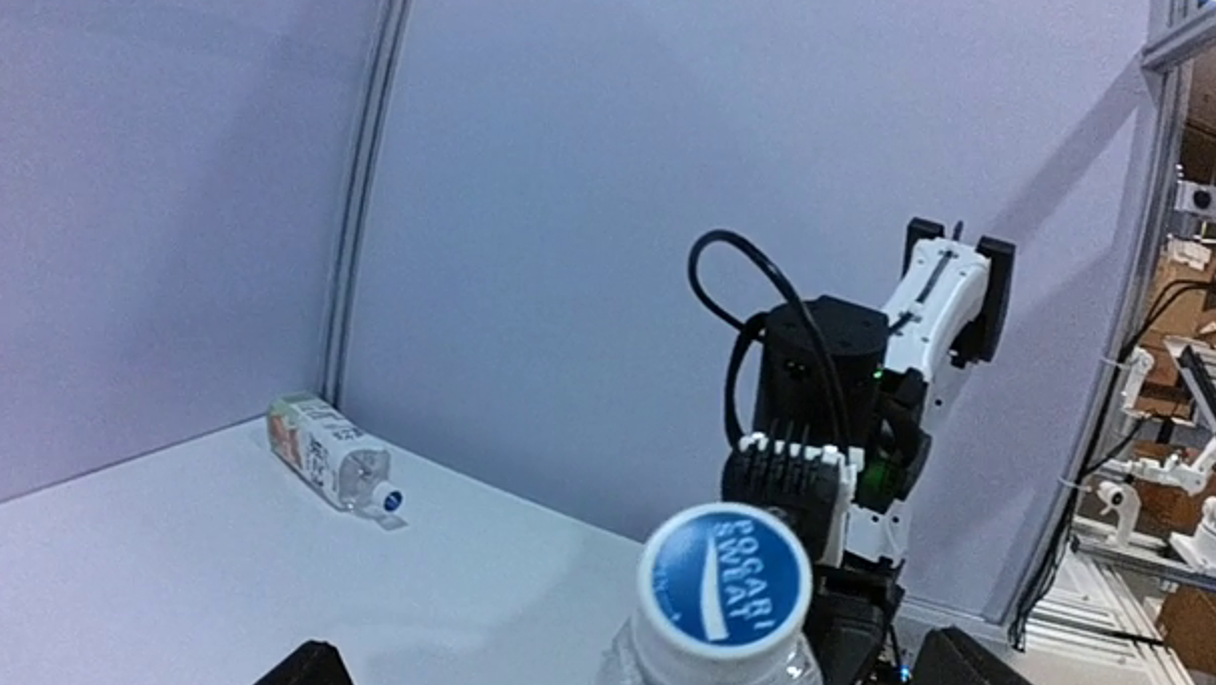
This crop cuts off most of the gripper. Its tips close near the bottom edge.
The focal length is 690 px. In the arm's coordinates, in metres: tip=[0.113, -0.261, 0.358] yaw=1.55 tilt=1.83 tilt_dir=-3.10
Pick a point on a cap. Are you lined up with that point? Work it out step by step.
Cap: pixel (727, 579)
Where the gripper would land if lowered straight down: below the picture
Gap right in the picture ≈ 0.019 m
Gap up in the picture ≈ 0.019 m
Picture right, in the arm's axes = (cos(yaw), sin(yaw)) = (cos(1.55), sin(1.55)) = (0.021, 1.000)
Picture up, in the arm's axes = (-sin(yaw), cos(yaw)) = (-1.000, 0.021)
Move = gap right × picture right + gap up × picture up = 0.019 × (0.021, 1.000) + 0.019 × (-1.000, 0.021) = (-0.019, 0.019) m
Goal = tip + move = (0.113, -0.261) + (-0.019, 0.019) = (0.094, -0.242) m
Distance to move = √((-0.019)² + 0.019²) = 0.027 m
Lined up (within 0.02 m)? 0.027 ≥ 0.02, so no
